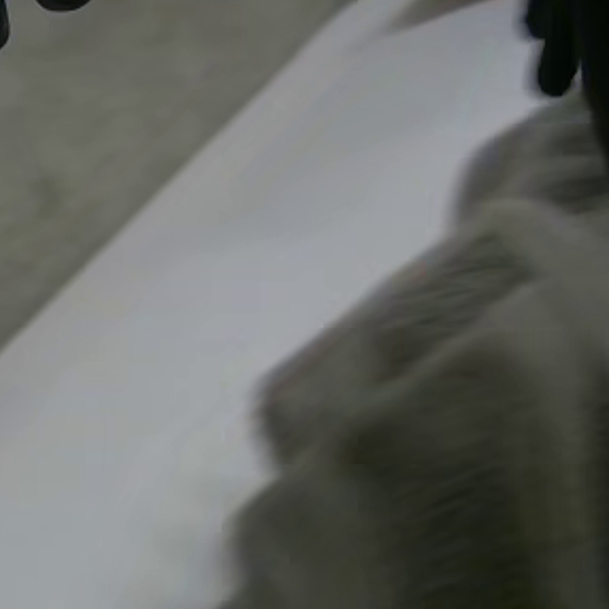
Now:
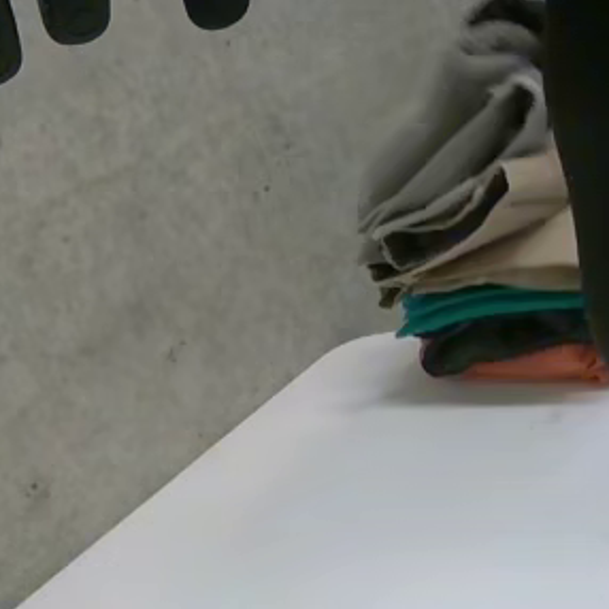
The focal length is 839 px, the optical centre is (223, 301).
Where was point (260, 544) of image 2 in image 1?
[261, 187]
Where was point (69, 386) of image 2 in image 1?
[57, 81]
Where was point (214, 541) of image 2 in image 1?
[219, 199]
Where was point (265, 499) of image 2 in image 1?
[267, 151]
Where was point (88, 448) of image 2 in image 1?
[91, 142]
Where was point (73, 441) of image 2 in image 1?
[74, 137]
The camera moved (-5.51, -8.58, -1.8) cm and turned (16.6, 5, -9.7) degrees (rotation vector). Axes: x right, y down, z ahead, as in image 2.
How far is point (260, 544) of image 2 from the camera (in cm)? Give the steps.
In image 1: (261, 187)
Lens distortion: small
Corrected for the turn = (261, 187) rotated by (-16.6, -5, 9.7) degrees = (186, 433)
Shift in y = 433 - 544 = -111 px
Pixels from centre = 433 - 301 = 132 px
Depth = (focal length * move down - pixels from centre * move ahead) / shift = (839 * (-8.58) - 132 * (-1.8)) / (-111) = (-7198.62 - (-237.6)) / (-111) = -6961.02 / (-111) = 62.7 cm
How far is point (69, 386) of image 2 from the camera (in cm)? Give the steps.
In image 1: (57, 81)
Lens distortion: small
Corrected for the turn = (57, 81) rotated by (-16.6, -5, 9.7) degrees = (6, 296)
Shift in y = 296 - 386 = -90 px
Pixels from centre = 296 - 301 = -5 px
Depth = (focal length * move down - pixels from centre * move ahead) / shift = (839 * (-8.58) - (-5) * (-1.8)) / (-90) = (-7198.62 - 9) / (-90) = -7207.62 / (-90) = 80.1 cm
